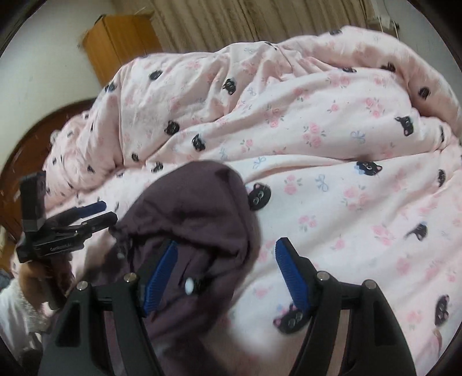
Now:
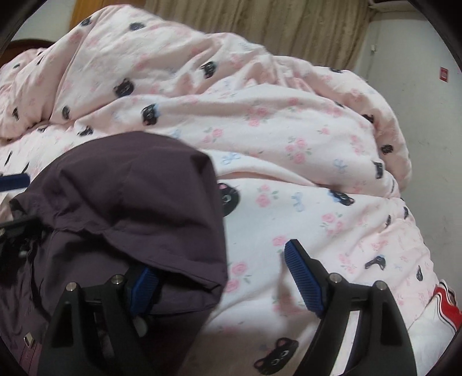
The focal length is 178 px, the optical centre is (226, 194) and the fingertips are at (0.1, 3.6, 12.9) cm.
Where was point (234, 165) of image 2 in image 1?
[261, 167]
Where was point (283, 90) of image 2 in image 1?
[288, 83]
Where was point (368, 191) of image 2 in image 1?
[401, 151]
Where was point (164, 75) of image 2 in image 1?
[197, 106]
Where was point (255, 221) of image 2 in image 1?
[284, 207]
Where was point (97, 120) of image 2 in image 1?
[162, 156]
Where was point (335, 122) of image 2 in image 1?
[344, 93]
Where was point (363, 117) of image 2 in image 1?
[381, 70]
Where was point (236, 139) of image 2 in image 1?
[263, 143]
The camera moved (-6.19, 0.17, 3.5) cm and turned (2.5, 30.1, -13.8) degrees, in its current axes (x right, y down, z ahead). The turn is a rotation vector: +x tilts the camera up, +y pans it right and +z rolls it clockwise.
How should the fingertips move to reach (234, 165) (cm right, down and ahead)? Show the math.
In image 1: (261, 167)
Lens distortion: small
Corrected for the turn = (261, 167) rotated by (-2.5, -30.1, 13.8) degrees = (171, 172)
Disparity in x = 171 - 234 = -63 px
Pixels from centre = 171 - 226 = -55 px
Depth = (focal length * move right - pixels from centre * move ahead) / disparity = (178 * (-6.19) - (-55) * 3.5) / (-63) = (-1101.82 - (-192.5)) / (-63) = -909.32 / (-63) = 14.4 cm
Right of the camera = (x - centre x) * depth / focal length = (234 - 226) * 14.4 / 178 = 0.6 cm
Down from the camera = (y - centre y) * depth / focal length = (165 - 194) * 14.4 / 178 = -2.3 cm
From the fingertips = (right, down, depth) - fingertips = (0.6, -2.3, 14.4) - (0.1, 3.6, 12.9) = (0.5, -5.9, 1.5) cm
Between the fingers? no
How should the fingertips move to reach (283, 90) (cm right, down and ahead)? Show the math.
In image 1: (288, 83)
Lens distortion: too large to triangulate
Estimated depth ≈ 17.4 cm
Right of the camera ≈ 6.7 cm
Down from the camera ≈ -12.2 cm
From the fingertips = (right, down, depth) - fingertips = (6.7, -12.2, 17.4) - (0.1, 3.6, 12.9) = (6.6, -15.8, 4.5) cm
Between the fingers? no
